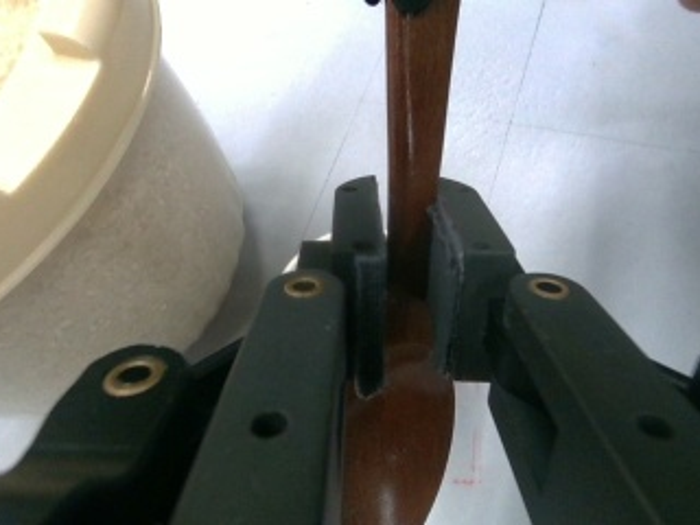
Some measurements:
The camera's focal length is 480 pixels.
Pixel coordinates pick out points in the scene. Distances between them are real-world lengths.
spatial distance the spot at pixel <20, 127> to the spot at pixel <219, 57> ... 25 centimetres
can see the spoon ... true
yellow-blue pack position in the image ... yellow-blue pack not visible
